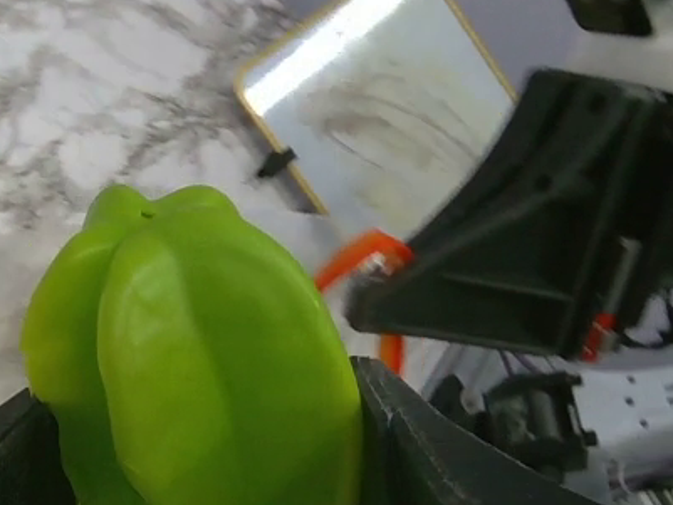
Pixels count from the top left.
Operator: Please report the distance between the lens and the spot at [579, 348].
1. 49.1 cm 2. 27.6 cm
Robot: 2
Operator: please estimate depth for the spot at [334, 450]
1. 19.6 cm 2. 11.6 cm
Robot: 2
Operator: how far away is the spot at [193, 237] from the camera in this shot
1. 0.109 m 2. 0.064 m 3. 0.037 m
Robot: 1
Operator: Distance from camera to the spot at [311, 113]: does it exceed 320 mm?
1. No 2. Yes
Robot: 2
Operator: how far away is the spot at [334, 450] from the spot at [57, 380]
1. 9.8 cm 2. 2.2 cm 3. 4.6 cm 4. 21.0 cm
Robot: 3
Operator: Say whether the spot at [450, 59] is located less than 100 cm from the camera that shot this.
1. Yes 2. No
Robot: 1
